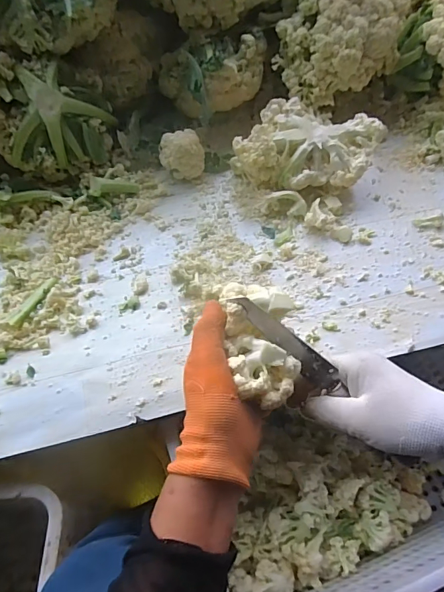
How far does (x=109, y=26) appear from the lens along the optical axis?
607 mm

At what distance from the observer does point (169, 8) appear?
629 mm

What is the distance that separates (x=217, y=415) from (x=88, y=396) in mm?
248

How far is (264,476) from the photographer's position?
0.68 metres

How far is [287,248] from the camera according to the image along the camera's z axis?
60.2cm

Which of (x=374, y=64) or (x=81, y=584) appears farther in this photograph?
(x=374, y=64)

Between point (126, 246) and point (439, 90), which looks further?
point (439, 90)

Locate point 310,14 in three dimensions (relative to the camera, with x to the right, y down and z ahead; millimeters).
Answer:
(127, -403, 614)

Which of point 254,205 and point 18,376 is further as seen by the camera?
point 254,205

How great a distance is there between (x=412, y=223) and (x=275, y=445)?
409 millimetres

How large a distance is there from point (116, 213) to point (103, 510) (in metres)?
0.43

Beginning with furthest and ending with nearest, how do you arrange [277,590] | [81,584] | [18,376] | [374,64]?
1. [374,64]
2. [277,590]
3. [18,376]
4. [81,584]

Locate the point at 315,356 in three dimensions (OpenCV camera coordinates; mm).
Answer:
(76, 49, 344)

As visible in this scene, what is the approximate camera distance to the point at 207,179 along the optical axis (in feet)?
2.17

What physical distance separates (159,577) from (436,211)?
58.5 centimetres

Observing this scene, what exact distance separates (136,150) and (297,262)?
29.4 centimetres

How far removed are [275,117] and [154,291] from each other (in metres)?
0.30

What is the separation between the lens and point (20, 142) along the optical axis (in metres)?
0.58

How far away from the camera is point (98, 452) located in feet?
2.05

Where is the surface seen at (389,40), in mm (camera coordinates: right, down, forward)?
(246, -374, 627)

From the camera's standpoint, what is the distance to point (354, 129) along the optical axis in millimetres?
608

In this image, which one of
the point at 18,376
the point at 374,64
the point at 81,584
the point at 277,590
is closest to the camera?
the point at 81,584

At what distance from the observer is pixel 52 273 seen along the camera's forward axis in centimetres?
57.6
